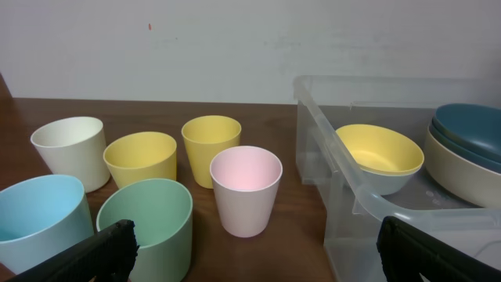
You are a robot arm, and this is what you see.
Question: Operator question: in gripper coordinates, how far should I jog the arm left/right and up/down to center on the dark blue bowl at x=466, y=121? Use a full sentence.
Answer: In the tool frame, pointing the fingers straight at the dark blue bowl at x=466, y=121 calls for a shift of 28.4 cm right and 5.0 cm down.

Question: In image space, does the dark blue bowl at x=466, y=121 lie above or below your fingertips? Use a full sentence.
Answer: The dark blue bowl at x=466, y=121 appears above the fingertips in the camera image.

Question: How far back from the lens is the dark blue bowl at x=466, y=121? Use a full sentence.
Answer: The distance from the camera to the dark blue bowl at x=466, y=121 is 33.2 cm.

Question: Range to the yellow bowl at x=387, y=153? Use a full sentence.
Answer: In this image, the depth of the yellow bowl at x=387, y=153 is roughly 37.7 cm.

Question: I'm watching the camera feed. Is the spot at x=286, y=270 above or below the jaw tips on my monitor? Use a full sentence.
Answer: In the picture, the spot at x=286, y=270 is below the jaw tips.

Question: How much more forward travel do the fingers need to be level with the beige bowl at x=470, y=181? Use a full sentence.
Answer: Ignoring sideways offset, the beige bowl at x=470, y=181 is ahead of the fingertips along the gripper's pointing direction by 18.3 cm.

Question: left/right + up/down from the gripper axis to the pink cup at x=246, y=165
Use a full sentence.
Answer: To center the pink cup at x=246, y=165 on the tool axis, the gripper moves 0.7 cm left and 8.7 cm down.

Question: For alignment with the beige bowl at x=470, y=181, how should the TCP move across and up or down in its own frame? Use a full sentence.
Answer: To line the gripper up with the beige bowl at x=470, y=181 in its own frame, it should move 26.6 cm right and 10.5 cm down.

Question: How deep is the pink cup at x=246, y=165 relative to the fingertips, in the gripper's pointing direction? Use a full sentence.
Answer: The approach depth from the fingertips to the pink cup at x=246, y=165 is about 18.9 cm.

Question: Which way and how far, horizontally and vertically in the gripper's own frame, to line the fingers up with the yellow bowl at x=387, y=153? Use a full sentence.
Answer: To line the gripper up with the yellow bowl at x=387, y=153 in its own frame, it should move 20.1 cm right and 11.0 cm down.

